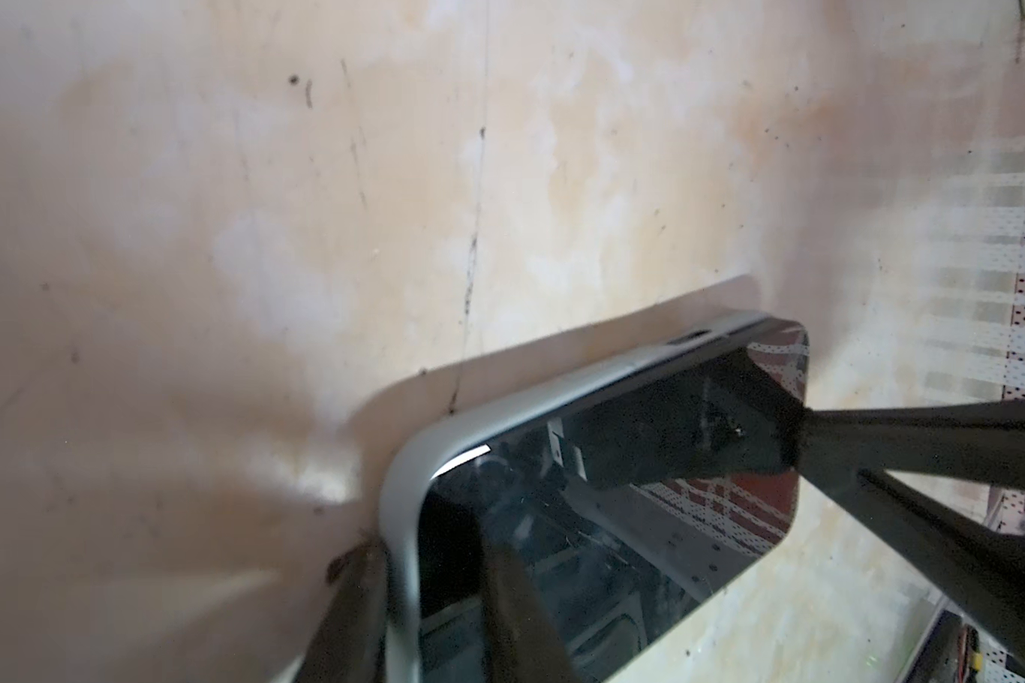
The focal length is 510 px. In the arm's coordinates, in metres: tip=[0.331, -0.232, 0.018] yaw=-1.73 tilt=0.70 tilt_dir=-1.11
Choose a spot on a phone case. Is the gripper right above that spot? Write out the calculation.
Phone case: at (401, 504)
Spot straight below the gripper: (433, 580)
Offset right in the image ≈ -0.005 m
Offset up in the image ≈ 0.015 m
Image right, in the arm's axes = (cos(yaw), sin(yaw)) = (cos(-1.73), sin(-1.73)) = (-0.159, -0.987)
Image up, in the arm's axes = (-sin(yaw), cos(yaw)) = (0.987, -0.159)
Move = offset right × image right + offset up × image up = -0.005 × (-0.159, -0.987) + 0.015 × (0.987, -0.159) = (0.016, 0.003) m
New position = tip + move = (0.331, -0.232) + (0.016, 0.003) = (0.347, -0.229) m
Length of the move = √(0.016² + 0.003²) = 0.016 m
Lined up (within 0.02 m)? 0.016 < 0.02, so yes
